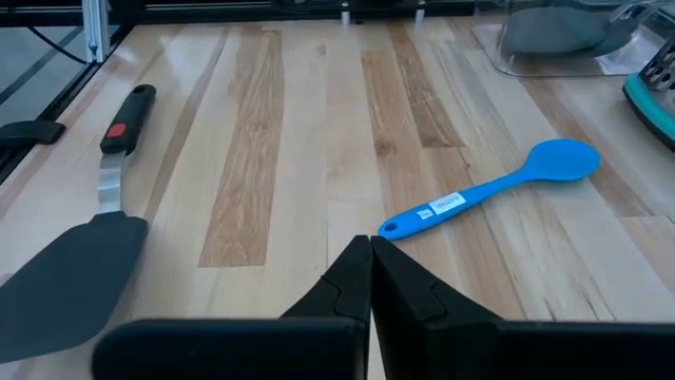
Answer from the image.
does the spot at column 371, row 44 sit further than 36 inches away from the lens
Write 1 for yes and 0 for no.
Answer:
0
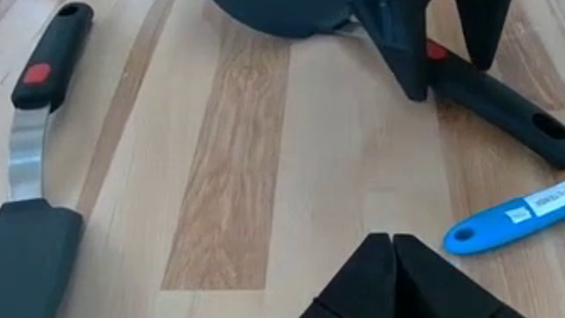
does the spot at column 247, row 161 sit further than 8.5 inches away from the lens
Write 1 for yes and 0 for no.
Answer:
1
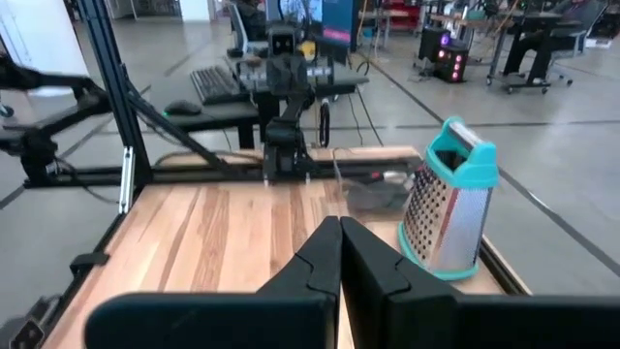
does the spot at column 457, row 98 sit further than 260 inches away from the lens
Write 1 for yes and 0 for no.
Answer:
0
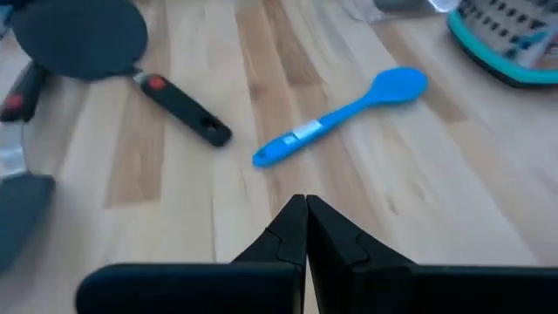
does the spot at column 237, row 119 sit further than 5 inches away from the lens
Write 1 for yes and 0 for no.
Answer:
1
